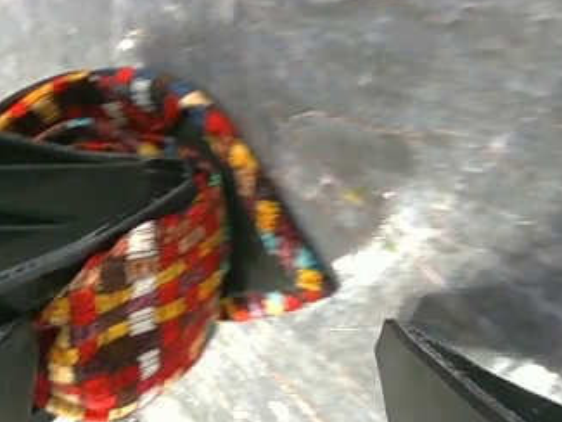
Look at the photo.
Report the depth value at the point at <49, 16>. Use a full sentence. The estimated depth of the point at <49, 16> from the camera is 21 cm.
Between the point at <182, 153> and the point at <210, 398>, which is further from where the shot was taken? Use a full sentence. In this photo, of the point at <210, 398> and the point at <182, 153>, the more distant one is the point at <210, 398>.
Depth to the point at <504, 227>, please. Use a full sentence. From the lens, the point at <504, 227> is about 12 cm away.
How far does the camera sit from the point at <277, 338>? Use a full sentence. The camera sees the point at <277, 338> at a depth of 20 cm.
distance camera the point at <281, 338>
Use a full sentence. The z-distance from the camera to the point at <281, 338> is 20 cm.
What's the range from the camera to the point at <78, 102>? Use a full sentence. Measured from the camera, the point at <78, 102> is 18 cm away.
